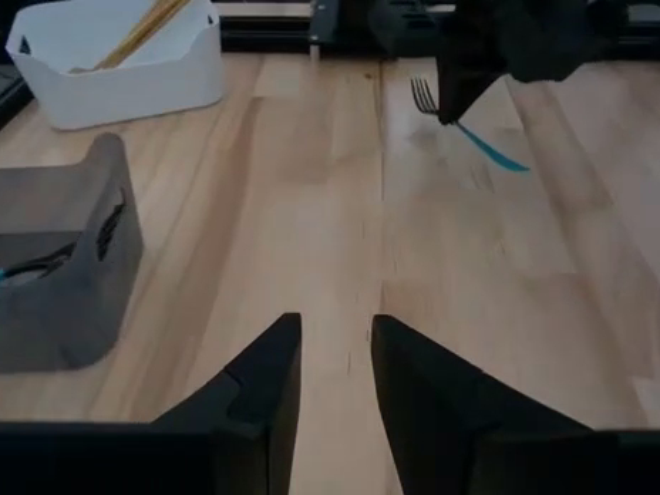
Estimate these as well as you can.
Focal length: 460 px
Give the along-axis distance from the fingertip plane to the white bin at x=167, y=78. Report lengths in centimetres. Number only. 38.7
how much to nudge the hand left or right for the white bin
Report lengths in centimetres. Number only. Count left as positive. 14.4
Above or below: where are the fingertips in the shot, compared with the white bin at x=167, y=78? below
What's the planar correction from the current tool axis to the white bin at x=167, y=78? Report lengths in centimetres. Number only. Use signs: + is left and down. [14.4, -6.9]
